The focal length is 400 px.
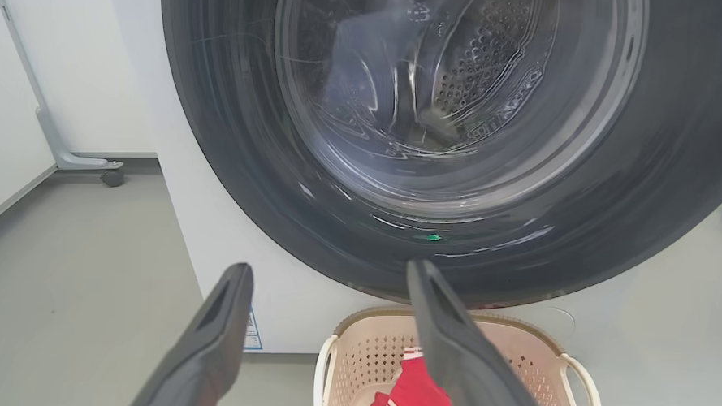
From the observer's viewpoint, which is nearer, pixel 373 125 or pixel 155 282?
pixel 373 125

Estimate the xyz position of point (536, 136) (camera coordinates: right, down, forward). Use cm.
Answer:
(17.5, -6.6, 41.7)

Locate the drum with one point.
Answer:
(478, 57)

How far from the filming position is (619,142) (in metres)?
0.358

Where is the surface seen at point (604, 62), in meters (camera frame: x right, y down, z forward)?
(0.212, -0.122, 0.365)

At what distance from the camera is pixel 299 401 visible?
549 millimetres

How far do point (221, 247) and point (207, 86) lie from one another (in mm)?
209

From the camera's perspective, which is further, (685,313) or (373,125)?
(685,313)

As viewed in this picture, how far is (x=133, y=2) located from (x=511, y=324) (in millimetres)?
534

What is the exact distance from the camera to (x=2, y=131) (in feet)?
2.611

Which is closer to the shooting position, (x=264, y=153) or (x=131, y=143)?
(x=264, y=153)

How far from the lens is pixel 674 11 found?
0.310 m

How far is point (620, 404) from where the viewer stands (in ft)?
1.859

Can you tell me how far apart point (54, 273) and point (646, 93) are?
0.967 meters

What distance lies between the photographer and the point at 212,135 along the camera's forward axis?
0.377 meters

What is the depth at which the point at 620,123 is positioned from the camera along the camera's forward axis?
1.173 feet

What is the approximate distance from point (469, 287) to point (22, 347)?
707 mm

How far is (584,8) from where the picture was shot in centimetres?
35.8
